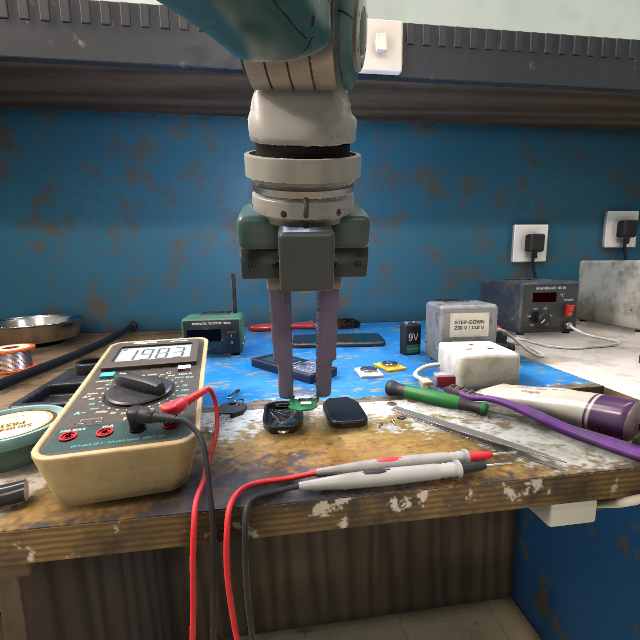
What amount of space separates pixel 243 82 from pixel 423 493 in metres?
0.637

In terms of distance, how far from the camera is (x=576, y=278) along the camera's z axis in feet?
2.910

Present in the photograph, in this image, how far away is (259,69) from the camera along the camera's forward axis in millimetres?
188

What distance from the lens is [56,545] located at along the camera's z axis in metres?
0.199

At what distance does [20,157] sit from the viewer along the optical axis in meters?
0.694

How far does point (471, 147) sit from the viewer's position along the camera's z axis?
2.643ft

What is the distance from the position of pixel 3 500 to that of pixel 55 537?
0.041 metres

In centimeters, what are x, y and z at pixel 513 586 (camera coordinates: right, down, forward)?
(51.0, 70.3, 98.8)

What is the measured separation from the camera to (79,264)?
0.735 metres

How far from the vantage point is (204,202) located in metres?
0.749

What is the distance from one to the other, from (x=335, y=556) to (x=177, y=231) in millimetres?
834

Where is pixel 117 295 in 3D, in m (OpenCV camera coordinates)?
(-0.407, -0.049, 0.753)

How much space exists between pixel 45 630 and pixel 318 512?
1.298 feet

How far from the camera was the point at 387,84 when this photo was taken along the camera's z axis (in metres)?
0.612

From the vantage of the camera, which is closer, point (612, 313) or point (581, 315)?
point (612, 313)

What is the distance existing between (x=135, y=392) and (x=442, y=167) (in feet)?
2.509

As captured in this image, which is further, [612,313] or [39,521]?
[612,313]

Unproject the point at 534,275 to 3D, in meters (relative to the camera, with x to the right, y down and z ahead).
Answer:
(0.482, -0.100, 0.842)

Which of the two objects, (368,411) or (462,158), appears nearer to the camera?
(368,411)

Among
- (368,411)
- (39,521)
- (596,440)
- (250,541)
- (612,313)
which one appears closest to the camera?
(39,521)

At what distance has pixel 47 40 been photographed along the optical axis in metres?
0.437

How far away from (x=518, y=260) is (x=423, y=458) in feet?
2.471

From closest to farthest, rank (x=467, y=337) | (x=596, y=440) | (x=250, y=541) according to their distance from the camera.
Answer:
(x=596, y=440) < (x=467, y=337) < (x=250, y=541)
